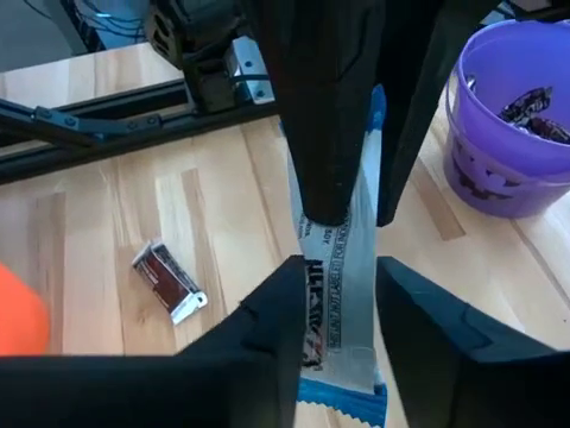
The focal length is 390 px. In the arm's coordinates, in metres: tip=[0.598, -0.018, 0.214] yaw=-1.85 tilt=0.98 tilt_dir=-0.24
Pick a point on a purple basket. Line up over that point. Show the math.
Purple basket: at (553, 113)
Going straight down, the gripper lands at: (351, 278)
Error right in the image ≈ 0.204 m
Error up in the image ≈ 0.238 m
Image right, in the arm's axes = (cos(yaw), sin(yaw)) = (cos(-1.85), sin(-1.85)) = (-0.276, -0.961)
Image up, in the arm's axes = (-sin(yaw), cos(yaw)) = (0.961, -0.276)
Move = error right × image right + error up × image up = 0.204 × (-0.276, -0.961) + 0.238 × (0.961, -0.276) = (0.172, -0.262) m
Goal = tip + move = (0.598, -0.018) + (0.172, -0.262) = (0.770, -0.280) m
Distance to move = √(0.172² + (-0.262)²) = 0.313 m
Already lined up (within 0.02 m)? 0.313 ≥ 0.02, so no
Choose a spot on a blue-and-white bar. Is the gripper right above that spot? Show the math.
Blue-and-white bar: at (334, 296)
Going straight down, the gripper lands at: (351, 278)
Error right in the image ≈ -0.005 m
Error up in the image ≈ -0.009 m
Image right, in the arm's axes = (cos(yaw), sin(yaw)) = (cos(-1.85), sin(-1.85)) = (-0.276, -0.961)
Image up, in the arm's axes = (-sin(yaw), cos(yaw)) = (0.961, -0.276)
Move = error right × image right + error up × image up = -0.005 × (-0.276, -0.961) + (-0.009) × (0.961, -0.276) = (-0.007, 0.007) m
Goal = tip + move = (0.598, -0.018) + (-0.007, 0.007) = (0.591, -0.011) m
Distance to move = √((-0.007)² + 0.007²) = 0.010 m
Lined up (within 0.02 m)? 0.010 < 0.02, so yes
